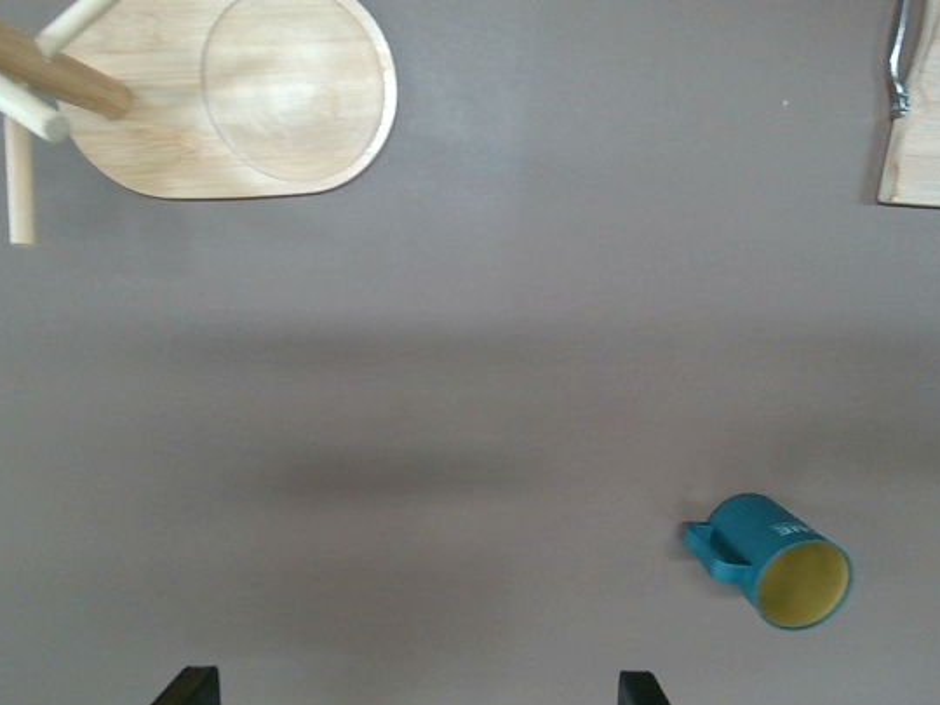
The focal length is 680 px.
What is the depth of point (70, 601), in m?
0.546
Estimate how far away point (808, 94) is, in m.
0.491
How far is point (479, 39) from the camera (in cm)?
45.5
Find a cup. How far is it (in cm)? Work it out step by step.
Position in the image: (751, 547)
Endpoints: (743, 592), (798, 519)
Size in the image = √((798 − 743)² + (592 − 519)²) = 91 px
Physical size ≈ 7.4 cm
Distance = focal length × physical size / size in the image = 680 × 7.4 / 91 = 55.3 cm
